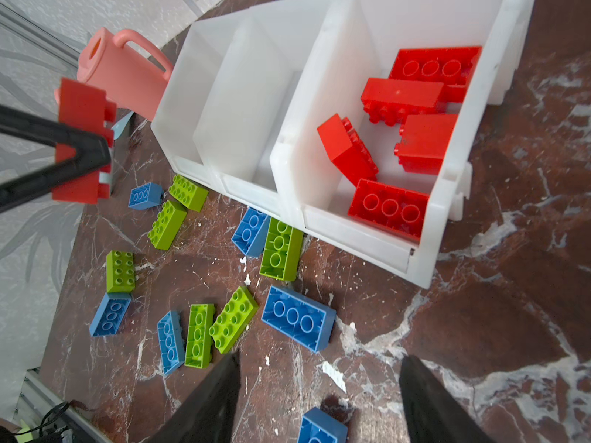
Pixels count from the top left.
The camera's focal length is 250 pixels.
Operator: Need depth of the blue lego located at <322, 427> from the camera. Tell me briefly.
Robot: Depth: 186 millimeters.
Operator: For the blue lego located at <322, 427>, give the up-or-down offset from the gripper's boresight in the wrist image. Answer in a sentence.
Robot: Nudge it 124 millimeters down.
